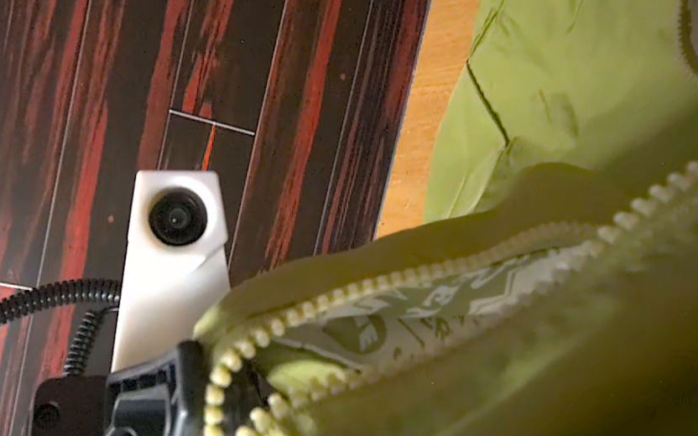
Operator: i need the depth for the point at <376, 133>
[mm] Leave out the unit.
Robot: 777
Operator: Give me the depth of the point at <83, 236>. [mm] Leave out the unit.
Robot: 617
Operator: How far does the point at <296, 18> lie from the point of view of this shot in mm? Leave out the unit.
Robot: 707
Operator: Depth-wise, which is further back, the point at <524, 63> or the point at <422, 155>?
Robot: point at <422, 155>
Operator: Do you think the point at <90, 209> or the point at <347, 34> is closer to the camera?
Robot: point at <90, 209>
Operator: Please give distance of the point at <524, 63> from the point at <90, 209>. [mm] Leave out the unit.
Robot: 469
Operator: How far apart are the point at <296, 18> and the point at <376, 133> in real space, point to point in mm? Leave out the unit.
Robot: 177
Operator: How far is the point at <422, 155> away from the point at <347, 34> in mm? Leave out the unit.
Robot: 198
